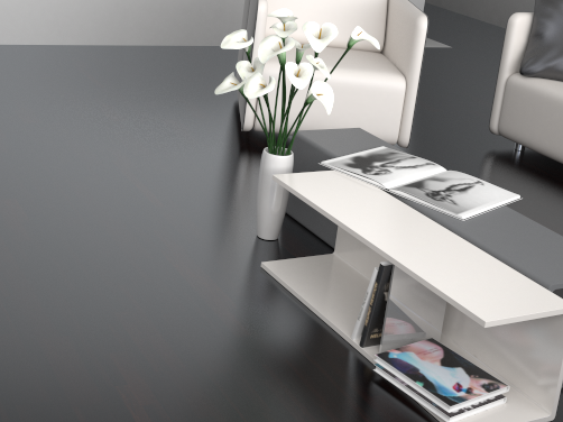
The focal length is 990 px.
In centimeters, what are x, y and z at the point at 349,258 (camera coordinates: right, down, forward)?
(22, 15, 333)

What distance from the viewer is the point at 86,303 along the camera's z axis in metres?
2.86

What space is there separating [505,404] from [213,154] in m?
1.93

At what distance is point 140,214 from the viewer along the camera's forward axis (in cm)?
352

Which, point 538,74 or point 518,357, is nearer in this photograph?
point 518,357

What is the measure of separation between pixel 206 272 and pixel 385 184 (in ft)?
2.05

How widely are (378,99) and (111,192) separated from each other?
53.1 inches

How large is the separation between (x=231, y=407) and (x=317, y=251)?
1.03 metres

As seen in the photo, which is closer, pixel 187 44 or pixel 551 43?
pixel 551 43

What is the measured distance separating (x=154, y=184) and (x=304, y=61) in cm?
102

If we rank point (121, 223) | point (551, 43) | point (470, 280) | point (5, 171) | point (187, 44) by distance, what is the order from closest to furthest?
point (470, 280), point (121, 223), point (5, 171), point (551, 43), point (187, 44)

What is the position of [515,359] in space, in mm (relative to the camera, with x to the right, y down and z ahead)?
(605, 377, 2735)

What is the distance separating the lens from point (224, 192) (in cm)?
384

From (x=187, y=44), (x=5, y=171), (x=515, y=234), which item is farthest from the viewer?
(x=187, y=44)

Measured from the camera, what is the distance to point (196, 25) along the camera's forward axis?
6.15 m

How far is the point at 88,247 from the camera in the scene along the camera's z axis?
3.21 m

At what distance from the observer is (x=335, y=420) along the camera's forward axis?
2.51 meters

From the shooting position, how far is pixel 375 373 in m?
2.75

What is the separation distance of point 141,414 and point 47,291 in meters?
0.65

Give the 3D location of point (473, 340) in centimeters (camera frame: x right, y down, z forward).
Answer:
(52, 35, 286)

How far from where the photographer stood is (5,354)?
2556mm

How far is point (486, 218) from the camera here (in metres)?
3.04

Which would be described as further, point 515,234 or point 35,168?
point 35,168
